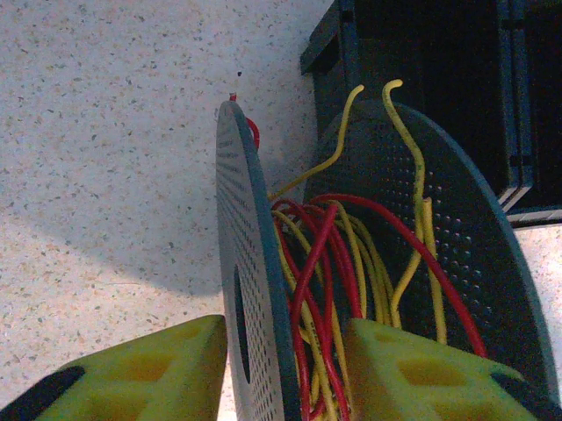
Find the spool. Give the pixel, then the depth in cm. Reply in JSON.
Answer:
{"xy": [492, 246], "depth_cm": 9.1}

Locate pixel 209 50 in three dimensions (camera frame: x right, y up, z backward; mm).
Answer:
(-53, 118, -252)

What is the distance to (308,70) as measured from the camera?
259 millimetres

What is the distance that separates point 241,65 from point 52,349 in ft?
0.80

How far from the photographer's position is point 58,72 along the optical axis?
0.23m

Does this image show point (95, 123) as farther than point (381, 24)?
No

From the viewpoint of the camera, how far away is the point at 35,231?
22.8 cm

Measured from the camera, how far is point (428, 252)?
0.10 meters

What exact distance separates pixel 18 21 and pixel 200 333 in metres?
0.26

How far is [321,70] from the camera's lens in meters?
0.25

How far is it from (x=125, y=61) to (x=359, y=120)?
178 mm

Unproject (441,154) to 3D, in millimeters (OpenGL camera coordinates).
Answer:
(51, 18, -108)

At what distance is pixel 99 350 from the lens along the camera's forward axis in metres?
0.24

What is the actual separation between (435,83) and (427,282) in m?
0.22

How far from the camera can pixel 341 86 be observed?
0.676 ft

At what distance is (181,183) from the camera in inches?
9.82

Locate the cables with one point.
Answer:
[338,263]

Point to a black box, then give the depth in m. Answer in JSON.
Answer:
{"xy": [421, 70], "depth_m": 0.286}

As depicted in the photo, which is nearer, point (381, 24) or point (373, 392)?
point (373, 392)

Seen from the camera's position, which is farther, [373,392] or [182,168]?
[182,168]
